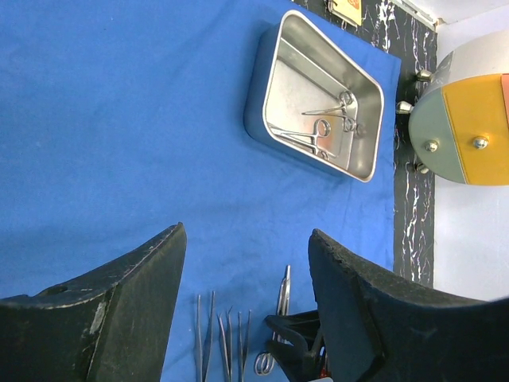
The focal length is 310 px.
To center on the blue cloth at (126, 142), the arm must translate left.
